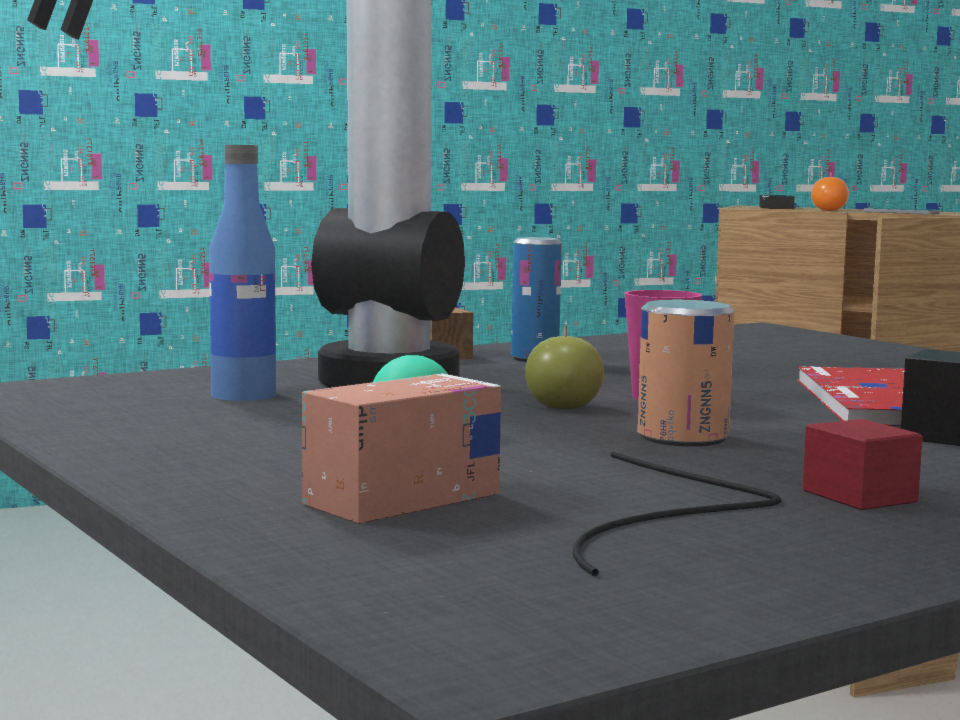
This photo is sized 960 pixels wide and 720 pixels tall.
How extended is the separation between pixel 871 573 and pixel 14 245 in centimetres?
377.6

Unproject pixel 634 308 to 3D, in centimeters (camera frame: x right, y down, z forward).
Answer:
(14.3, -4.8, 128.5)

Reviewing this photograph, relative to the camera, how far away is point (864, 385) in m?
1.318

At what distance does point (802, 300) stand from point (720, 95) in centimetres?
217.6

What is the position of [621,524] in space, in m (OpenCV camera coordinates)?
(0.088, 0.103, 0.867)

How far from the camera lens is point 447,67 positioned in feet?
15.096

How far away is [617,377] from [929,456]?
1.348ft

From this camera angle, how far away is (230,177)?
4.127 ft

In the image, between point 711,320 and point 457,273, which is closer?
point 711,320

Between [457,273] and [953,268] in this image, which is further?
[953,268]

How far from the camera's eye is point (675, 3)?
4889mm

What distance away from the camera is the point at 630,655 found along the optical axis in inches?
25.54

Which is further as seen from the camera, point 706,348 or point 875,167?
point 875,167

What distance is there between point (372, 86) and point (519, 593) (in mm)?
690

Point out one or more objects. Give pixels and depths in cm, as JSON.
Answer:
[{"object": "block", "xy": [862, 463], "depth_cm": 91.1}]

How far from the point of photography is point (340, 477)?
2.869 feet

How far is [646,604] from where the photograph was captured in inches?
28.40

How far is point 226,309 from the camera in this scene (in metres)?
1.260
